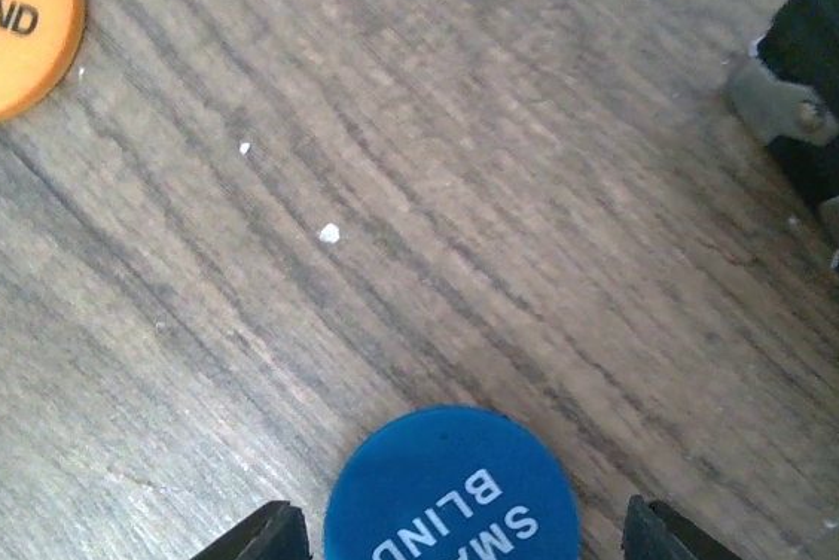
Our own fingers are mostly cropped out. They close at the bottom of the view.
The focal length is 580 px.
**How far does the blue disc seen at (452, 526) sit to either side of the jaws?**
Left: 0.2 centimeters

